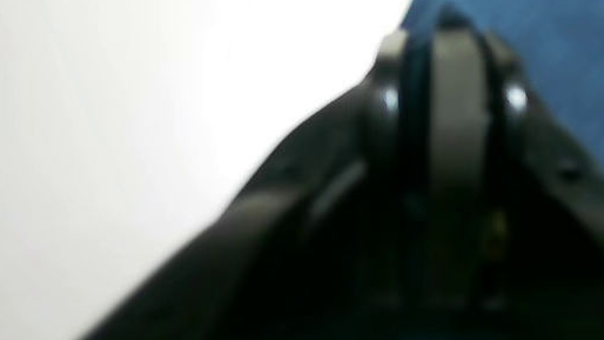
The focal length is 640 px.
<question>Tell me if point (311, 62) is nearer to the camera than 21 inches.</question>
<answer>Yes.</answer>
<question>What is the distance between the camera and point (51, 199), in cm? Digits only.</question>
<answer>21.5</answer>
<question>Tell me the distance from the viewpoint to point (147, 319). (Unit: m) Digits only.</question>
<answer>0.067</answer>
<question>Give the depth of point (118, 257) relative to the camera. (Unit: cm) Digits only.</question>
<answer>20.8</answer>
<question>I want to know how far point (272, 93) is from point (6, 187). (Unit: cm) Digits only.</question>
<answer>8.4</answer>
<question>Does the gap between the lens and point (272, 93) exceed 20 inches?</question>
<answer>No.</answer>
